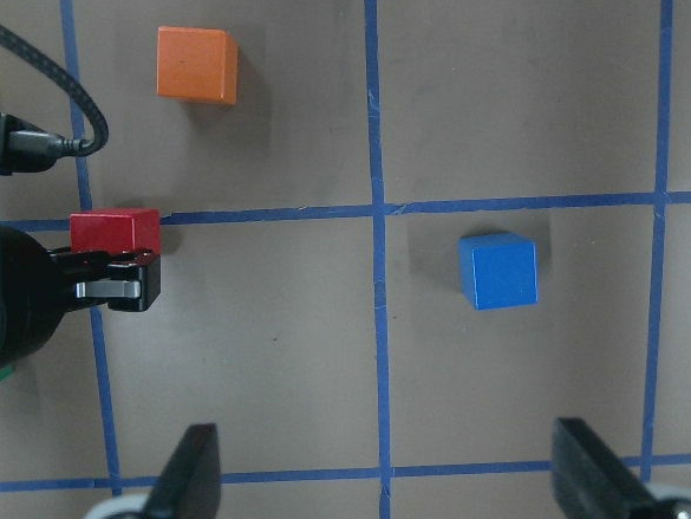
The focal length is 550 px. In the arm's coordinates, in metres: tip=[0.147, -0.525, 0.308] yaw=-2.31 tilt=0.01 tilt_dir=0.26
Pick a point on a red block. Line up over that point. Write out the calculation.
Red block: pixel (117, 229)
Where the gripper would land: (359, 271)
Error right in the image ≈ -0.179 m
Error up in the image ≈ 0.043 m
Image right, in the arm's axes = (cos(yaw), sin(yaw)) = (cos(-2.31), sin(-2.31)) = (-0.674, -0.739)
Image up, in the arm's axes = (-sin(yaw), cos(yaw)) = (0.739, -0.674)
Move = error right * image right + error up * image up = -0.179 * (-0.674, -0.739) + 0.043 * (0.739, -0.674) = (0.152, 0.103) m
Target = tip + move = (0.147, -0.525) + (0.152, 0.103) = (0.299, -0.422) m
Distance to move = sqrt(0.152^2 + 0.103^2) = 0.184 m
Lined up to begin with (within 0.02 m)? 0.184 >= 0.02, so no
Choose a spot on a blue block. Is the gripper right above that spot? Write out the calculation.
Blue block: pixel (497, 264)
Where the gripper would land: (359, 271)
Error right in the image ≈ 0.104 m
Error up in the image ≈ 0.012 m
Image right, in the arm's axes = (cos(yaw), sin(yaw)) = (cos(-2.31), sin(-2.31)) = (-0.674, -0.739)
Image up, in the arm's axes = (-sin(yaw), cos(yaw)) = (0.739, -0.674)
Move = error right * image right + error up * image up = 0.104 * (-0.674, -0.739) + 0.012 * (0.739, -0.674) = (-0.061, -0.085) m
Target = tip + move = (0.147, -0.525) + (-0.061, -0.085) = (0.086, -0.610) m
Distance to move = sqrt((-0.061)^2 + (-0.085)^2) = 0.105 m
Lined up (within 0.02 m)? 0.105 >= 0.02, so no
